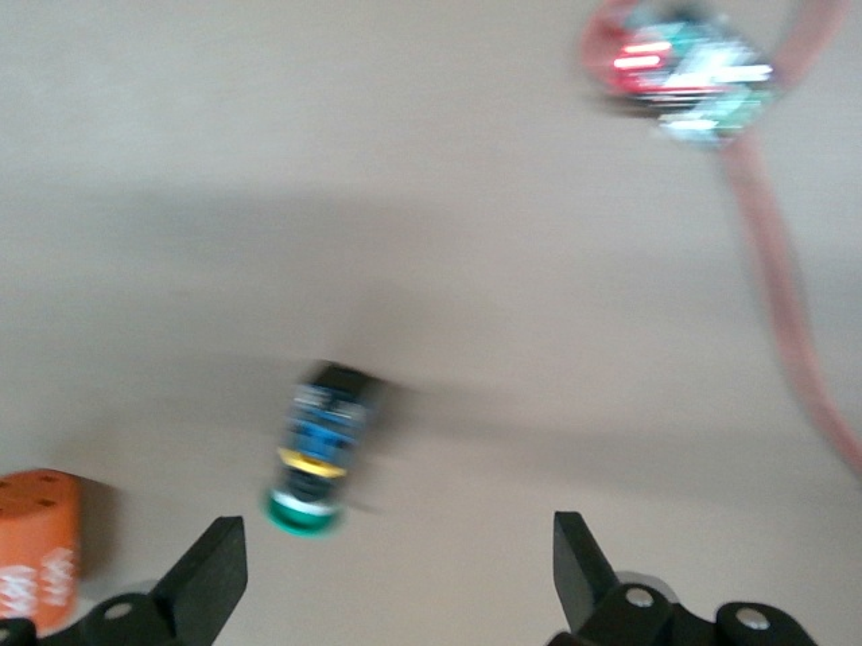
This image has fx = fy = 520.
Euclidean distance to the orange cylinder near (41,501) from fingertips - 23 centimetres
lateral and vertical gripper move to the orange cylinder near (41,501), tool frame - left 20 centimetres, down 4 centimetres
